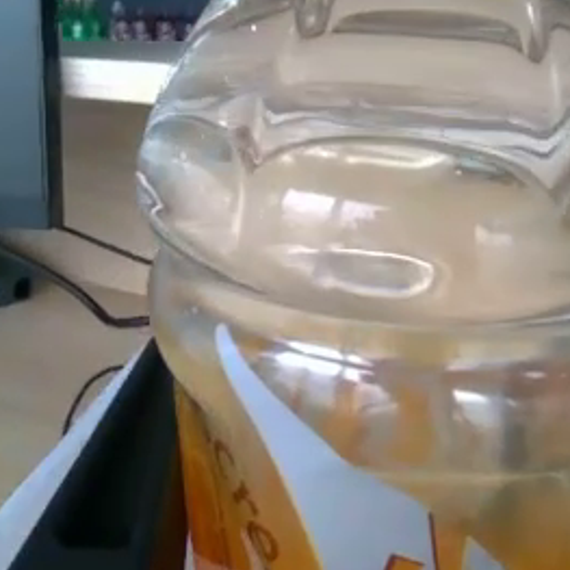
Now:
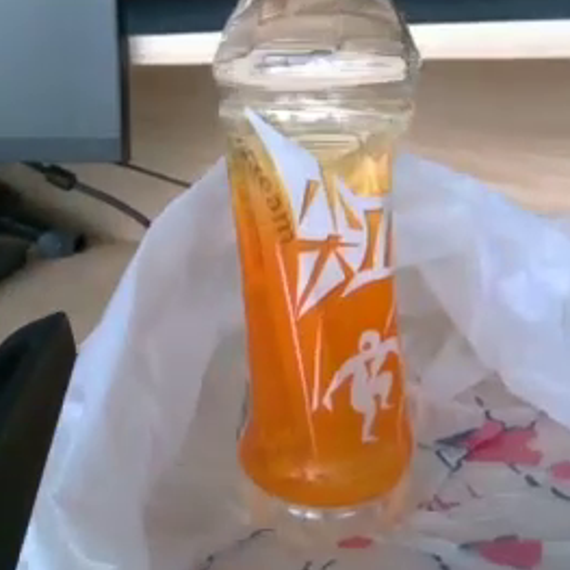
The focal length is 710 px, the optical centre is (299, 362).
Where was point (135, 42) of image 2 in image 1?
[71, 66]
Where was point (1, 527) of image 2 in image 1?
on the gripper
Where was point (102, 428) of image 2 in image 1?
out of view
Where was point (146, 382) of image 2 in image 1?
out of view
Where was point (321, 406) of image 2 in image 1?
out of view
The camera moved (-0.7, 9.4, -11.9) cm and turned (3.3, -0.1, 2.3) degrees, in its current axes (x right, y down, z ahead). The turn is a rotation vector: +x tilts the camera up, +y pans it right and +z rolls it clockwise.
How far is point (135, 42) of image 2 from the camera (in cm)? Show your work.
Same point in image 1: (71, 66)
Lens distortion: small
Without the rotation = (71, 66) rotated by (-3.3, 0.1, -2.3) degrees = (67, 122)
Disparity in y = 122 - 42 = 80 px
Pixels from centre = 122 - 362 = -240 px
Depth = (focal length * move down - pixels from centre * move ahead) / disparity = (710 * 9.4 - (-240) * (-11.9)) / 80 = (6674 - 2856) / 80 = 3818 / 80 = 47.7 cm
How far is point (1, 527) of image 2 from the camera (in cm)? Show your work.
Same point in image 1: it moves with the camera, so can't triangulate
Depth by eye ≈ 8.9 cm
